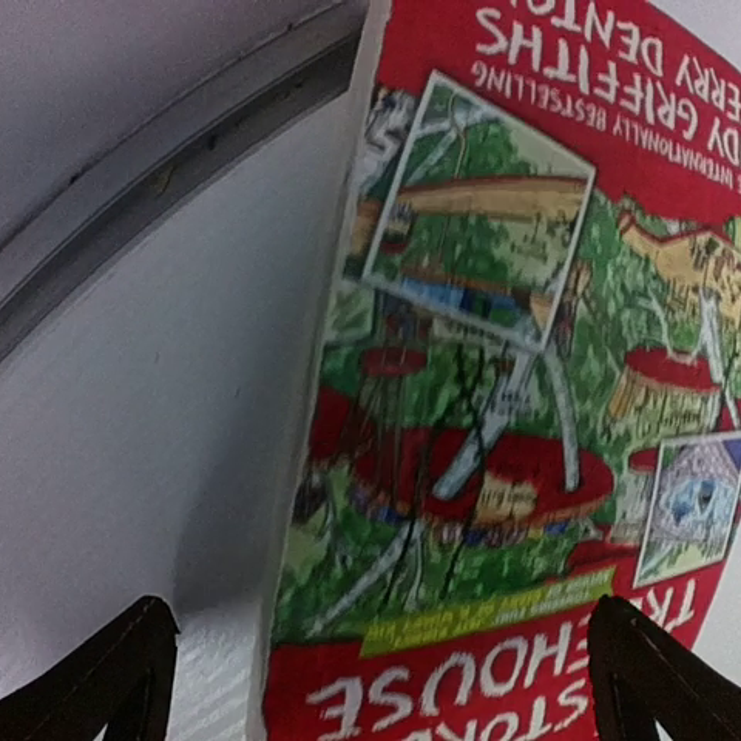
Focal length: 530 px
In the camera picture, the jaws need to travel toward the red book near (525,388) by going up.
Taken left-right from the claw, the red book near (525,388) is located 2.4cm to the right.
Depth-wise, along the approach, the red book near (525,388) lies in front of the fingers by 1.8cm.
